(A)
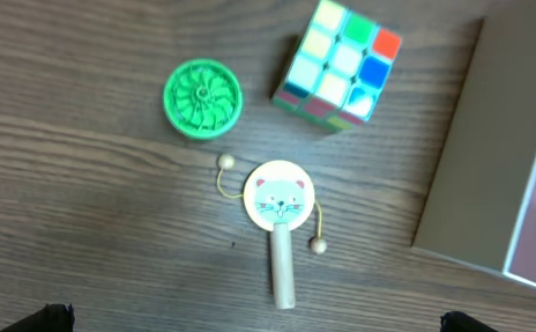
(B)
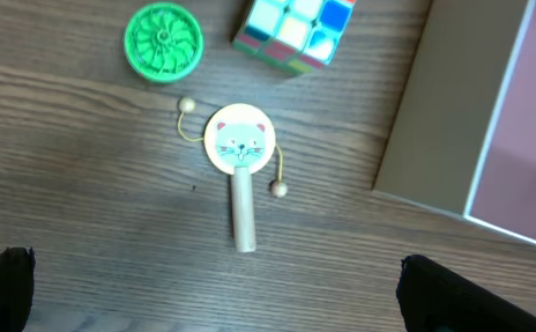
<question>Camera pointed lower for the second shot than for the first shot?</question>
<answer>yes</answer>
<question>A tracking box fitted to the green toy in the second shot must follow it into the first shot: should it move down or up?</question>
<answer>down</answer>
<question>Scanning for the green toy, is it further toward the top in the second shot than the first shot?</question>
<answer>yes</answer>
